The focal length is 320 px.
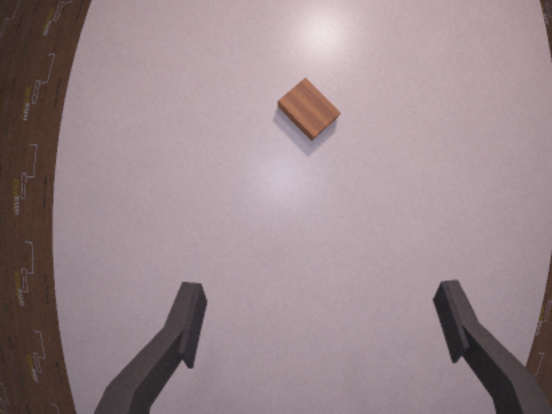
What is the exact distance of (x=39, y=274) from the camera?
941mm

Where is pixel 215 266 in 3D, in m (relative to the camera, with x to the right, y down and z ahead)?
(-0.060, 0.059, 0.314)

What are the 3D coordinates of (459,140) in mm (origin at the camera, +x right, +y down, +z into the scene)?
(201, -76, 312)

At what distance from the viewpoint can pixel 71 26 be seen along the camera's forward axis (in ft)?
3.022

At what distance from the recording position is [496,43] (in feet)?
1.015

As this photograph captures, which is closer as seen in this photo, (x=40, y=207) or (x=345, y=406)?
(x=345, y=406)

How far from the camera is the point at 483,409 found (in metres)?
0.320

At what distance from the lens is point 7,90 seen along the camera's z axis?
3.033ft

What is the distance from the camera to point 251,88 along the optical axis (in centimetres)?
31.0

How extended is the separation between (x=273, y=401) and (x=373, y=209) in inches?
9.47

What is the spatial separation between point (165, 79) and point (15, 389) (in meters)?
1.556

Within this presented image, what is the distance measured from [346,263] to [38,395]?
4.839 ft

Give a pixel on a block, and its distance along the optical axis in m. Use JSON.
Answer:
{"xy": [308, 108], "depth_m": 0.292}

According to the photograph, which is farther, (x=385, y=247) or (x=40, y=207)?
(x=40, y=207)

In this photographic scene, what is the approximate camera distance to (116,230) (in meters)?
0.313

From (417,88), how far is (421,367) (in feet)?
1.049

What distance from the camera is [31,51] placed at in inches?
36.29
